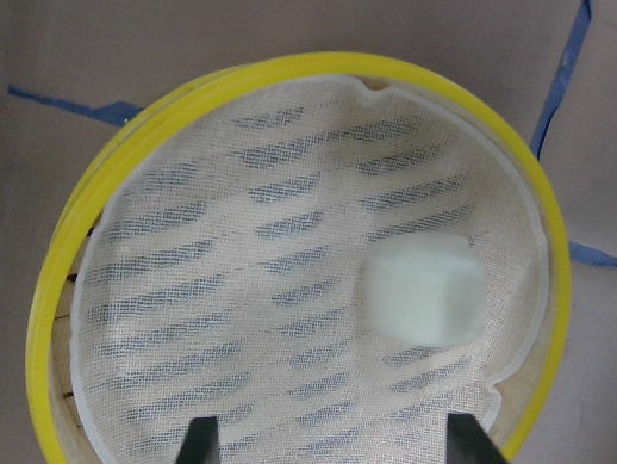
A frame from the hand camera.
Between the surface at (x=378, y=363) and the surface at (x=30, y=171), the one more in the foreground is the surface at (x=30, y=171).
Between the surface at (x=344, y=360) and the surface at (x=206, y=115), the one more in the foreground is the surface at (x=206, y=115).
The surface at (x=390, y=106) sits 8.9 in from the camera.
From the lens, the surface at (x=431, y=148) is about 9.3 in away.
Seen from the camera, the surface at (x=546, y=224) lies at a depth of 9.4 in.
